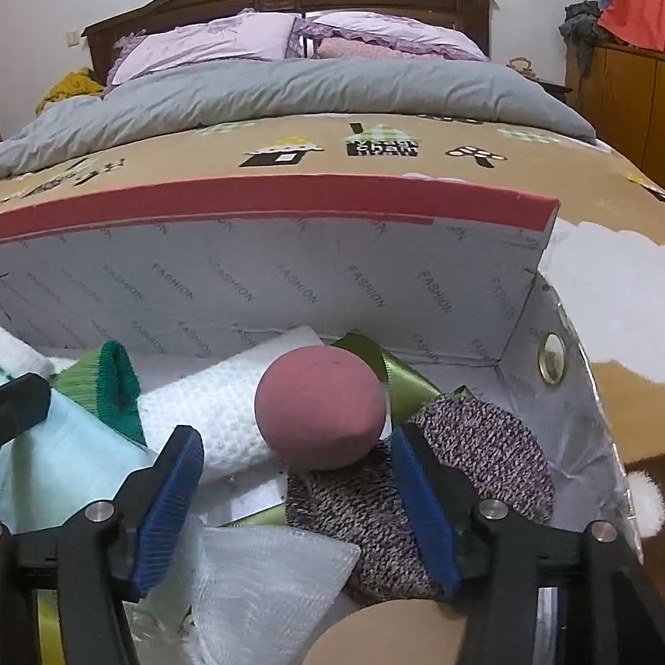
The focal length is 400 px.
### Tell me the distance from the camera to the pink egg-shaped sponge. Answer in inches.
4.2 inches from the camera.

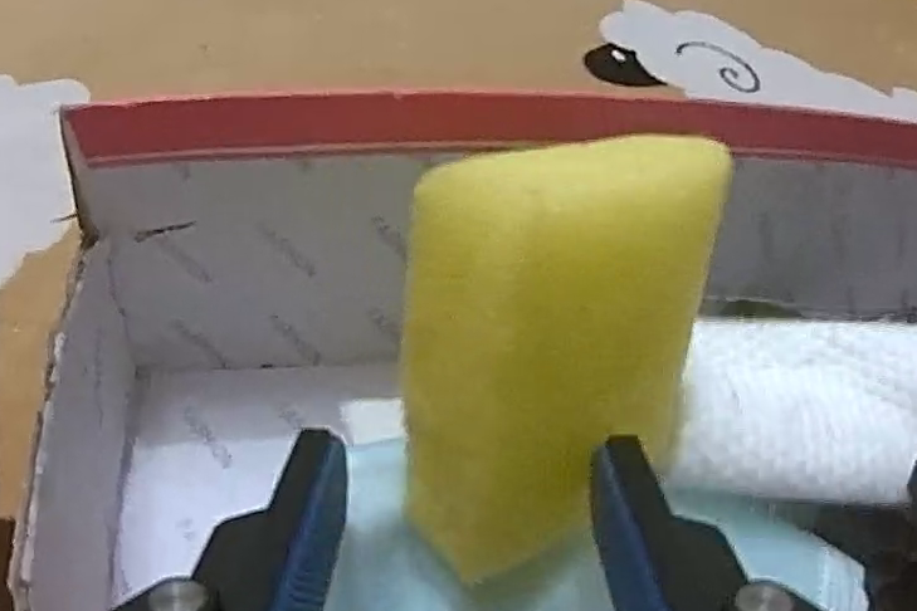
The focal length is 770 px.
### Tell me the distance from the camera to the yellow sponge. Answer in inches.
4.3 inches from the camera.

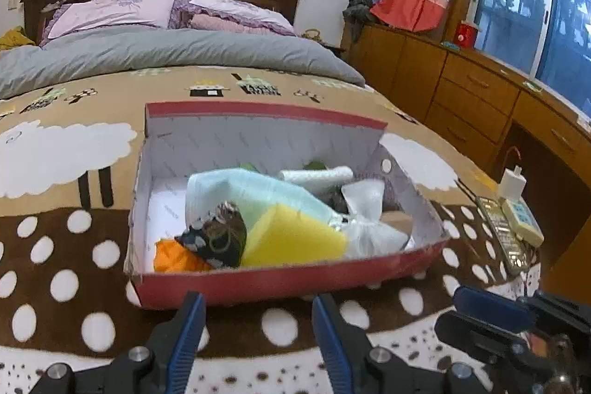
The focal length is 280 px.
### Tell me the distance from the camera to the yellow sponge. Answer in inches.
7.2 inches from the camera.

